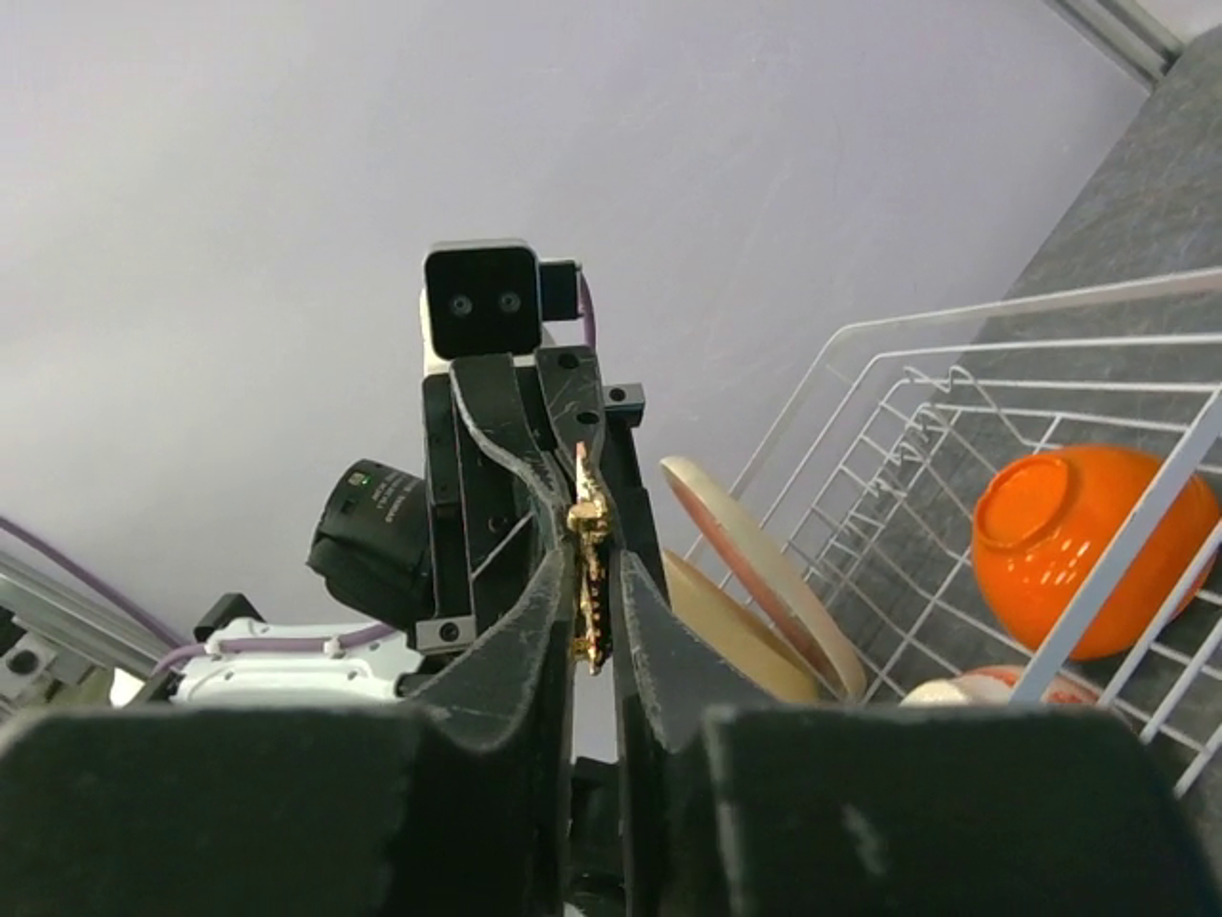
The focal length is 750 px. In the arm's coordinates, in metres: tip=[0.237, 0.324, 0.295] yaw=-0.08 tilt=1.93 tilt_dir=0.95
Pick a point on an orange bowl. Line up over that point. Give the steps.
Orange bowl: at (1079, 535)
Going straight down, the gripper lands at: (597, 564)
Error right in the image ≈ 0.081 m
Error up in the image ≈ 0.179 m
Image right, in the arm's axes = (cos(yaw), sin(yaw)) = (cos(-0.08), sin(-0.08)) = (0.997, -0.080)
Image up, in the arm's axes = (-sin(yaw), cos(yaw)) = (0.080, 0.997)
Move = error right × image right + error up × image up = 0.081 × (0.997, -0.080) + 0.179 × (0.080, 0.997) = (0.095, 0.172) m
Goal = tip + move = (0.237, 0.324) + (0.095, 0.172) = (0.332, 0.496) m
Length of the move = √(0.095² + 0.172²) = 0.196 m
Lined up before the move (within 0.02 m)? 0.196 ≥ 0.02, so no
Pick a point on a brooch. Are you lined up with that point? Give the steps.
Brooch: at (590, 575)
Going straight down, the gripper lands at: (597, 564)
Error right in the image ≈ 0.001 m
Error up in the image ≈ -0.011 m
Image right, in the arm's axes = (cos(yaw), sin(yaw)) = (cos(-0.08), sin(-0.08)) = (0.997, -0.080)
Image up, in the arm's axes = (-sin(yaw), cos(yaw)) = (0.080, 0.997)
Move = error right × image right + error up × image up = 0.001 × (0.997, -0.080) + (-0.011) × (0.080, 0.997) = (0.000, -0.011) m
Goal = tip + move = (0.237, 0.324) + (0.000, -0.011) = (0.237, 0.313) m
Length of the move = √(0.000² + (-0.011)²) = 0.011 m
Lined up (within 0.02 m)? 0.011 < 0.02, so yes
